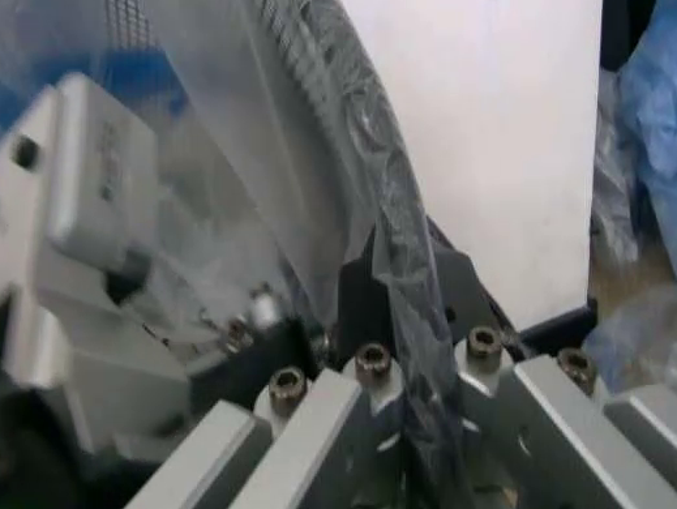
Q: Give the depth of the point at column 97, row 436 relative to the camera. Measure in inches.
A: That's 3.2 inches.
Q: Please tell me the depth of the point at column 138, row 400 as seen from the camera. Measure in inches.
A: It's roughly 3.6 inches from the lens.
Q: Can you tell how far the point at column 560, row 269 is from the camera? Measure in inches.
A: Depth: 19.9 inches.
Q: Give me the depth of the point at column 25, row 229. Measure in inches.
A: The point at column 25, row 229 sits about 3.6 inches away.
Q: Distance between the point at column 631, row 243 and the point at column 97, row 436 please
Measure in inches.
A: The distance is about 29.2 inches.
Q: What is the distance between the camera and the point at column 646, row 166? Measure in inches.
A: About 24.4 inches.
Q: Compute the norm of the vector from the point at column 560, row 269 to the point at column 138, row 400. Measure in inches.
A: About 20.4 inches.
